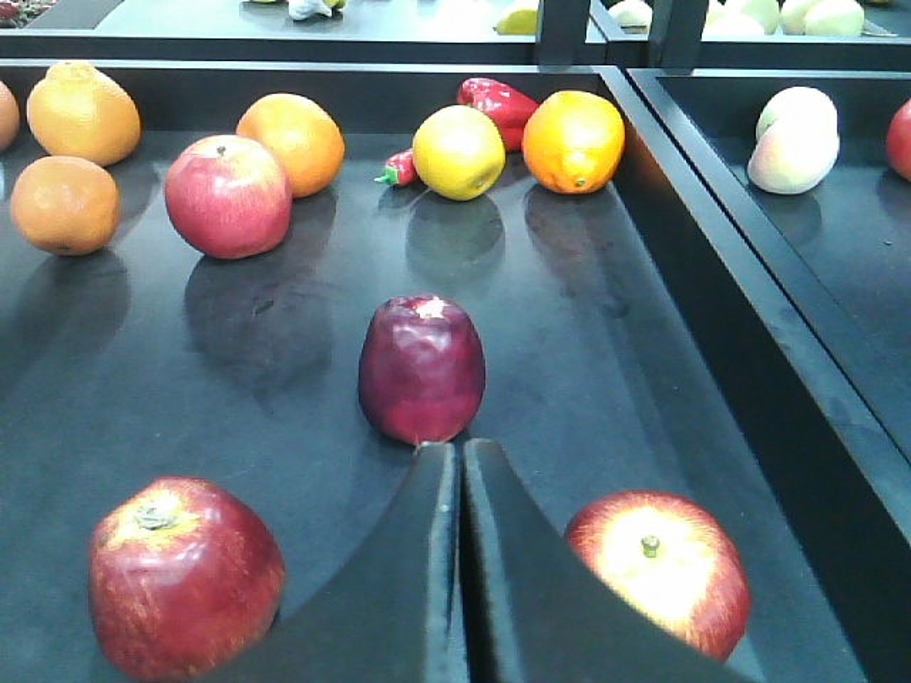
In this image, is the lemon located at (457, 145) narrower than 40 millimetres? No.
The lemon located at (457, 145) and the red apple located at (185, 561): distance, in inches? Around 17.4 inches.
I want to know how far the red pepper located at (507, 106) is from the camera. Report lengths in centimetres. Around 72.7 centimetres.
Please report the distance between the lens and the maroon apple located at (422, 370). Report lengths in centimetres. Around 37.7 centimetres.
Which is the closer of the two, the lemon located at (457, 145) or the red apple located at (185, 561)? The red apple.
